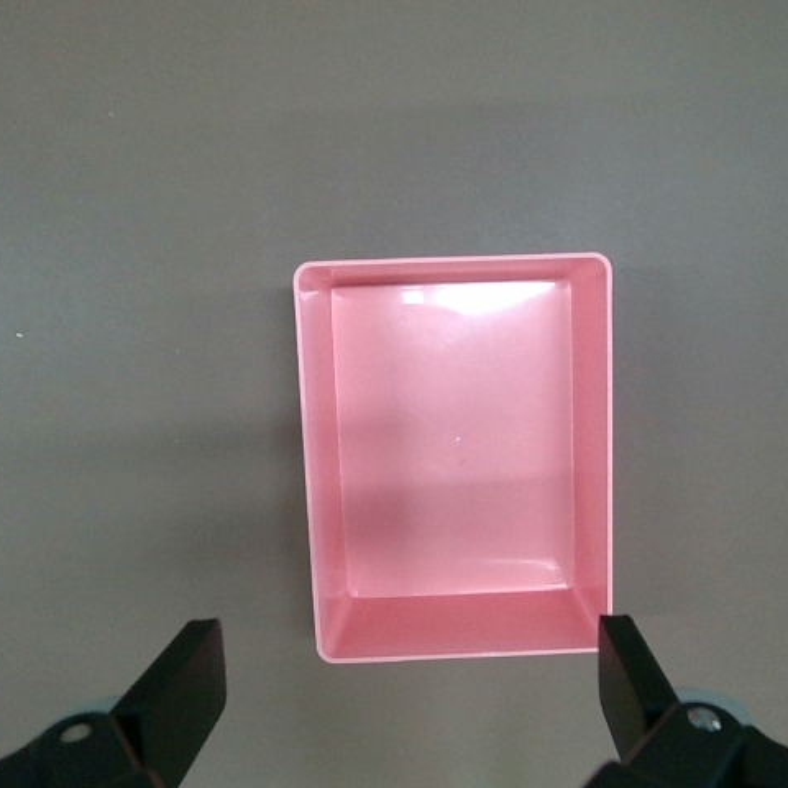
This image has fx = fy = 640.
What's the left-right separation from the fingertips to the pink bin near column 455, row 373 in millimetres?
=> Approximately 17 millimetres to the right.
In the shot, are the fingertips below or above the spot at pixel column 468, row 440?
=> The fingertips appear below the spot at pixel column 468, row 440 in the shot.
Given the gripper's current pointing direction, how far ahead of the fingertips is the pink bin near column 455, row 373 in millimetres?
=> 427 millimetres forward.
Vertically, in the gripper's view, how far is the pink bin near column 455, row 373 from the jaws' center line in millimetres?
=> Estimate: 32 millimetres up.
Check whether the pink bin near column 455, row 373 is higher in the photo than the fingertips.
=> Yes.
